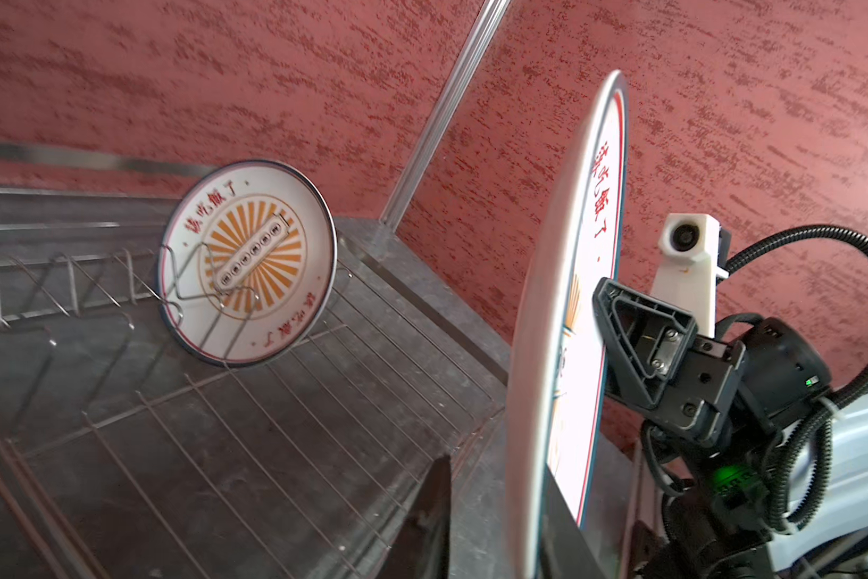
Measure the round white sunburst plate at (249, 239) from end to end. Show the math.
Real span ~ 17.7 cm
Endpoints: (230, 365), (264, 161)
Span in the image = sqrt((264 - 230)**2 + (365 - 161)**2) = 207 px
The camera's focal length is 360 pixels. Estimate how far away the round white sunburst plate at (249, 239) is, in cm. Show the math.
Depth = focal length * real span / span in the image = 360 * 17.7 / 207 = 30.8 cm
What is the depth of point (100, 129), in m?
0.421
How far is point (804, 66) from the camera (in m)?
0.566
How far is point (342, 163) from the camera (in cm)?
72.1
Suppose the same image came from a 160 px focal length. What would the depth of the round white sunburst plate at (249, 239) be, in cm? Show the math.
Depth = focal length * real span / span in the image = 160 * 17.7 / 207 = 13.7 cm
